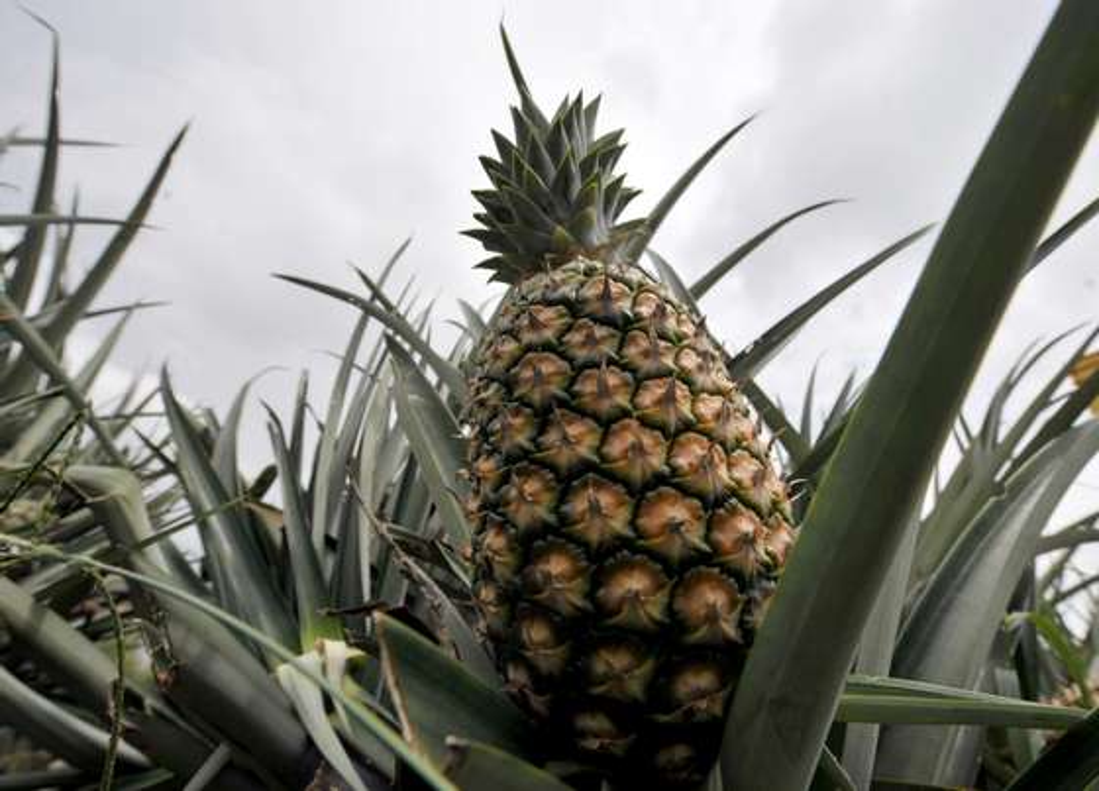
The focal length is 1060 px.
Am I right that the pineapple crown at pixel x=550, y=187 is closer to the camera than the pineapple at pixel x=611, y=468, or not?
no
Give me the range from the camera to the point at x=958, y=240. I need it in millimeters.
~299 millimeters
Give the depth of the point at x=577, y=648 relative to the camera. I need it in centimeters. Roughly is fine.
~41 centimeters
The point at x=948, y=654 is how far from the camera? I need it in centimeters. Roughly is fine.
~43 centimeters
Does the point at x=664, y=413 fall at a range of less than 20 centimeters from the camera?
no
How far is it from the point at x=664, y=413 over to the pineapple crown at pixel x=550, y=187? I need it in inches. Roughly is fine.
~7 inches
